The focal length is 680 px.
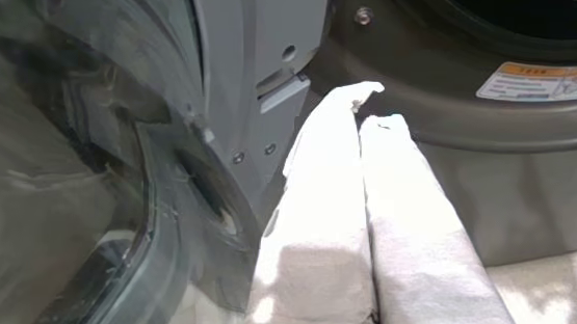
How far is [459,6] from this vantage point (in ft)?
1.436

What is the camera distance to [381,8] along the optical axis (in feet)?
1.411

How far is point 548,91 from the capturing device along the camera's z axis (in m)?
0.524

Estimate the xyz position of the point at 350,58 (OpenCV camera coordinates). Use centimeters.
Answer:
(4.2, -7.0, 45.8)

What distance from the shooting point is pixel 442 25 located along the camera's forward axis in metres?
0.447

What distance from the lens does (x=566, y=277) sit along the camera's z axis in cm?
77.1

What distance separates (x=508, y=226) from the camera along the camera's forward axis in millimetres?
679

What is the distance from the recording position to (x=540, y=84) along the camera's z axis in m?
0.518

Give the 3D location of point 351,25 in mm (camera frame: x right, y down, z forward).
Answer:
(41, -88, 438)

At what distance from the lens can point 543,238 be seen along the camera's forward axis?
0.726 metres

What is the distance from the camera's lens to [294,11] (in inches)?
11.60
